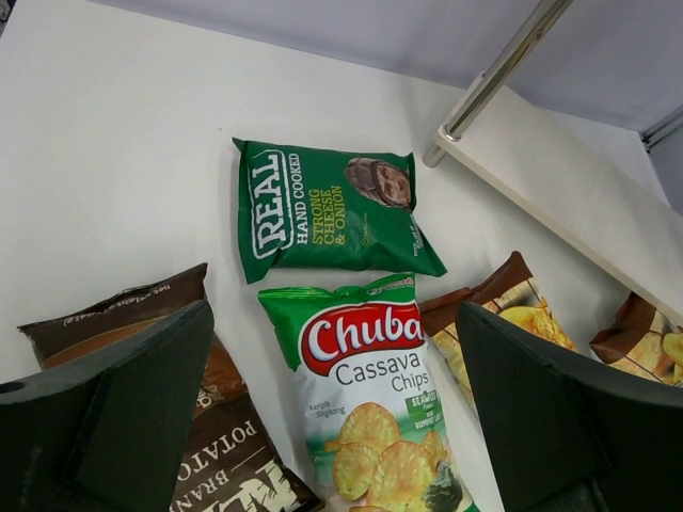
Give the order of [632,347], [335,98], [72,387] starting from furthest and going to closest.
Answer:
[335,98] → [632,347] → [72,387]

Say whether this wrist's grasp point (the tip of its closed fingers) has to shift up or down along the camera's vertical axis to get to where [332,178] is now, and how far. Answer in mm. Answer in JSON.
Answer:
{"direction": "up", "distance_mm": 114}

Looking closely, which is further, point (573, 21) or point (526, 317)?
point (573, 21)

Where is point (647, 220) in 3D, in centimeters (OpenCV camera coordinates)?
(47.8, -6.2, 64.6)

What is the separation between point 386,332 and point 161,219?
28.2cm

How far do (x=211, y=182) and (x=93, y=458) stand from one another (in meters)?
0.466

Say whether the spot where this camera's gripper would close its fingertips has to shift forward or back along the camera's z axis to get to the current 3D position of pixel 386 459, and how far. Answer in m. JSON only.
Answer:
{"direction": "forward", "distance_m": 0.209}

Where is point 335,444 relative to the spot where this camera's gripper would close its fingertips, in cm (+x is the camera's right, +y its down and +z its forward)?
(-0.5, 14.1, 21.1)

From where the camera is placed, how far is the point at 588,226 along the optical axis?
594 mm

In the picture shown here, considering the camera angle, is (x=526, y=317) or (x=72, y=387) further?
(x=526, y=317)

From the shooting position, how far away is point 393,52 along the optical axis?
2.264ft

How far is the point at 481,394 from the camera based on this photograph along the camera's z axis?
0.126 meters

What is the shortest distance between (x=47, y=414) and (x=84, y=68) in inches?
23.58

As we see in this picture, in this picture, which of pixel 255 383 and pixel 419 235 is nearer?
pixel 255 383

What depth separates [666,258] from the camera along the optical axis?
62.1 centimetres

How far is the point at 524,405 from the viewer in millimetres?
97

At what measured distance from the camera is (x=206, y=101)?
55.8cm

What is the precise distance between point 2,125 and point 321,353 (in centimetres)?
43.7

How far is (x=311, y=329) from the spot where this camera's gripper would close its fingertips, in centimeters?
24.4

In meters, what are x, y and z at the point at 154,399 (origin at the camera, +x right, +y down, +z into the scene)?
(-0.047, 0.034, 0.102)

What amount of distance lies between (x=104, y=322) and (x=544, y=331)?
0.445 m

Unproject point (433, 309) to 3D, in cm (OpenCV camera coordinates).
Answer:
(10.6, 5.8, 48.7)

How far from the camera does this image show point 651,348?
1.680 ft

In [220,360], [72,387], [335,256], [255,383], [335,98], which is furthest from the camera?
[335,98]

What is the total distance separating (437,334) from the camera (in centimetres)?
47.6

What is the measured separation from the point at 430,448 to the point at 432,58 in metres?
0.616

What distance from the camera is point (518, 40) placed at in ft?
1.486
